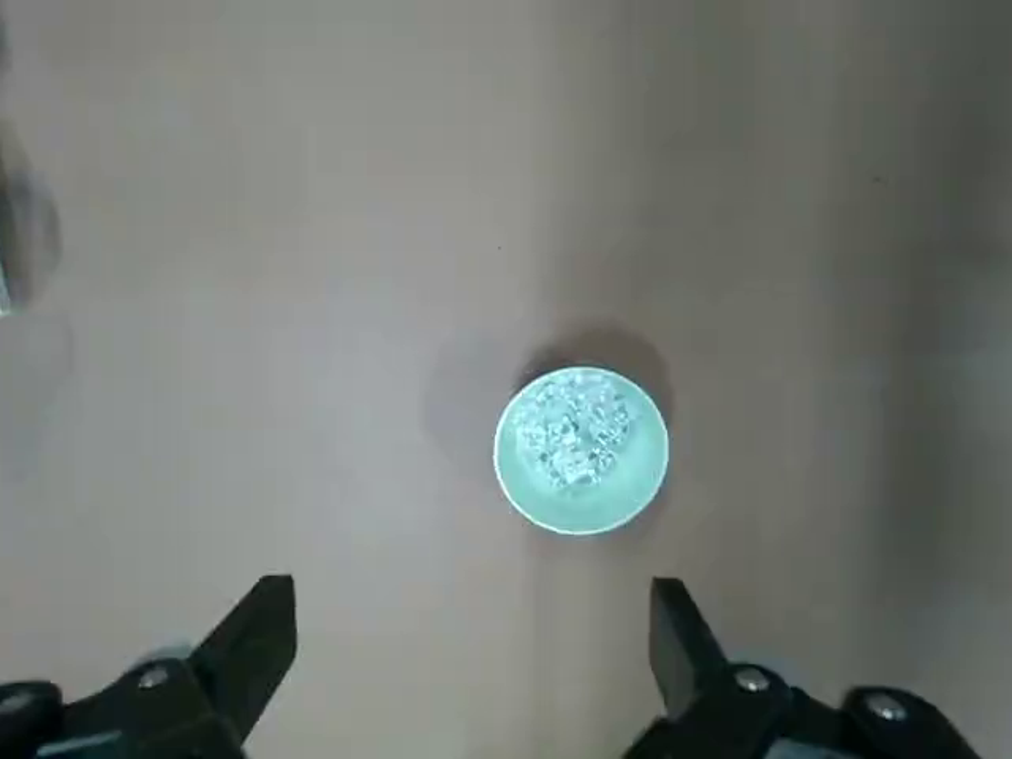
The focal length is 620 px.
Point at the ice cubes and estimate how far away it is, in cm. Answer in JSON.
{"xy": [571, 429], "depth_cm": 50.9}
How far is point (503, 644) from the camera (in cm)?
56.0
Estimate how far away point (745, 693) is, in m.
0.092
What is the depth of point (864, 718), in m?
0.088
